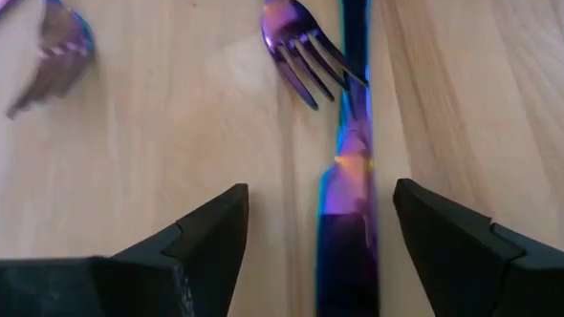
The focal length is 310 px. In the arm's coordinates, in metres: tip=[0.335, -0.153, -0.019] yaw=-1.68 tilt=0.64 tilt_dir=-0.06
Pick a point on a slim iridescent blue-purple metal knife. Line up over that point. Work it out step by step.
Slim iridescent blue-purple metal knife: at (351, 164)
Spot straight below the gripper: (327, 202)
Offset right in the picture ≈ 0.009 m
Offset up in the picture ≈ 0.013 m
Picture right, in the arm's axes = (cos(yaw), sin(yaw)) = (cos(-1.68), sin(-1.68)) = (-0.109, -0.994)
Picture up, in the arm's axes = (-sin(yaw), cos(yaw)) = (0.994, -0.109)
Move = offset right * picture right + offset up * picture up = 0.009 * (-0.109, -0.994) + 0.013 * (0.994, -0.109) = (0.012, -0.010) m
Target = tip + move = (0.335, -0.153) + (0.012, -0.010) = (0.347, -0.163) m
Distance to move = sqrt(0.012^2 + (-0.010)^2) = 0.016 m
Lined up before the move (within 0.02 m)? 0.016 < 0.02, so yes
